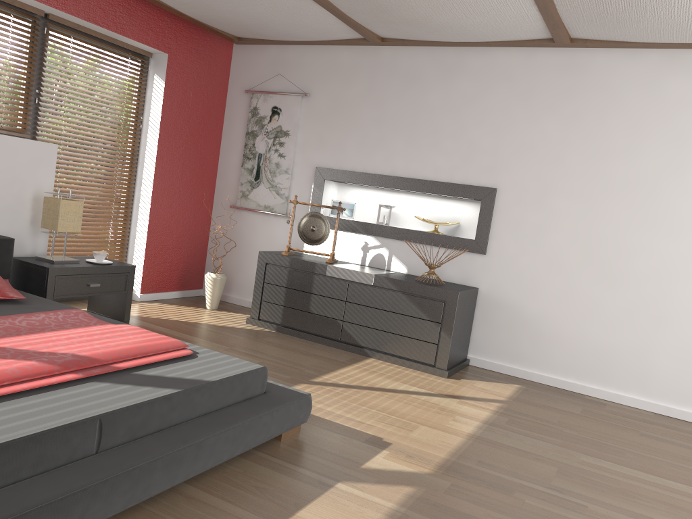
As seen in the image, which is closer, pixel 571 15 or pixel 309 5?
pixel 571 15

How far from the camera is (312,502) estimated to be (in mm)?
2169

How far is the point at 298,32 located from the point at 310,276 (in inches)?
74.1

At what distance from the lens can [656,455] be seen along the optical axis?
10.5ft

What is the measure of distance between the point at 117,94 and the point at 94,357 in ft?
10.4

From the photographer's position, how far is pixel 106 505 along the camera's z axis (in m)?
1.77

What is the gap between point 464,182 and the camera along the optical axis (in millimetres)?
4654

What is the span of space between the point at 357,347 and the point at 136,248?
216cm

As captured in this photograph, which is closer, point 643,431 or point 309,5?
point 643,431

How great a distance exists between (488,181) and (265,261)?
73.6 inches

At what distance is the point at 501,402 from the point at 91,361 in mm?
2494

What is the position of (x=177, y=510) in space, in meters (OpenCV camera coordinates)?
(-0.56, 0.83, 1.98)

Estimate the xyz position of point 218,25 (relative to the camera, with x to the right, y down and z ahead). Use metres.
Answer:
(-1.03, -1.89, 4.83)

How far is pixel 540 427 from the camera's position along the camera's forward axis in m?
3.39

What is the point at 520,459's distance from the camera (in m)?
2.86

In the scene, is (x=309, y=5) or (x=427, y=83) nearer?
(x=309, y=5)

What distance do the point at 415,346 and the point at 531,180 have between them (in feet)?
4.89

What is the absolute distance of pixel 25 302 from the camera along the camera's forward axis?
323cm

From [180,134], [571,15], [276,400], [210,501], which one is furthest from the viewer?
[180,134]

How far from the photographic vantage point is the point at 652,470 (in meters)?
2.99

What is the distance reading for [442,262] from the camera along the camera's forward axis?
4.37m

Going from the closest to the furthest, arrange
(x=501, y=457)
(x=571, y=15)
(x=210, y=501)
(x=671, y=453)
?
(x=210, y=501)
(x=501, y=457)
(x=671, y=453)
(x=571, y=15)

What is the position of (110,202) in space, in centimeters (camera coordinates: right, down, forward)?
(-195, -47, 496)
